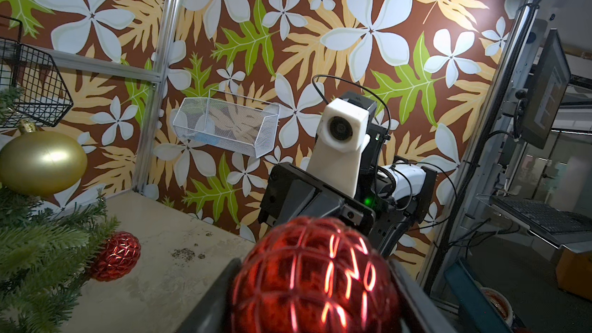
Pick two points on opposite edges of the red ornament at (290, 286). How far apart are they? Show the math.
True span ≈ 4.8 cm
Opposite edges: (232, 286), (394, 286)
Apparent span = 394 - 232 = 162 px
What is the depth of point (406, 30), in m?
0.679
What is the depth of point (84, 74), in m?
0.624
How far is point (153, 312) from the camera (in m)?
0.471
